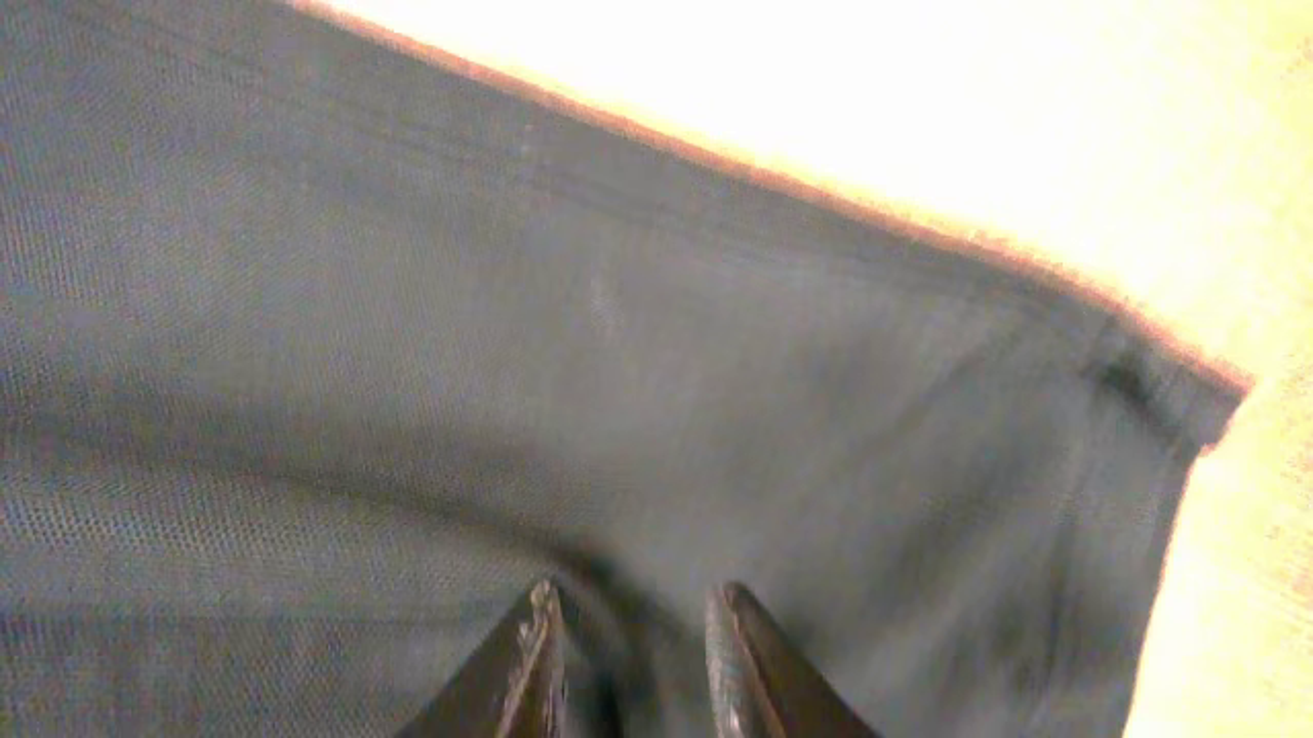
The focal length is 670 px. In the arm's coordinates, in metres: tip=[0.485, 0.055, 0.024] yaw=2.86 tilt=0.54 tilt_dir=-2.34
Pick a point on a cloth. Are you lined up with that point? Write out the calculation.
Cloth: pixel (435, 355)
Spot straight below the gripper: (603, 556)
Offset right in the picture ≈ -0.031 m
Offset up in the picture ≈ 0.038 m
Picture right, in the arm's axes = (cos(yaw), sin(yaw)) = (cos(2.86), sin(2.86)) = (-0.961, 0.278)
Picture up, in the arm's axes = (-sin(yaw), cos(yaw)) = (-0.278, -0.961)
Move = offset right × picture right + offset up × picture up = -0.031 × (-0.961, 0.278) + 0.038 × (-0.278, -0.961) = (0.019, -0.045) m
Goal = tip + move = (0.485, 0.055) + (0.019, -0.045) = (0.504, 0.010) m
Length of the move = √(0.019² + (-0.045)²) = 0.049 m
Lined up (within 0.02 m)? 0.049 ≥ 0.02, so no
